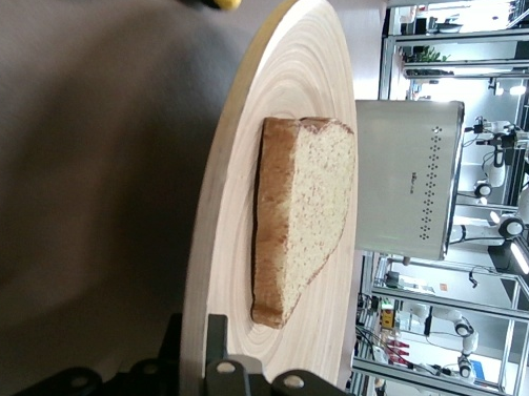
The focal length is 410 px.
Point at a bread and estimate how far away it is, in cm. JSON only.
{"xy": [304, 211], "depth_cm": 23.6}
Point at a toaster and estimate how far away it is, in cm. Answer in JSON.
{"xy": [406, 179], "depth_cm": 61.5}
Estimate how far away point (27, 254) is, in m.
0.134
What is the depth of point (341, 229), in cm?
31.9
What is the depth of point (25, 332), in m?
0.136
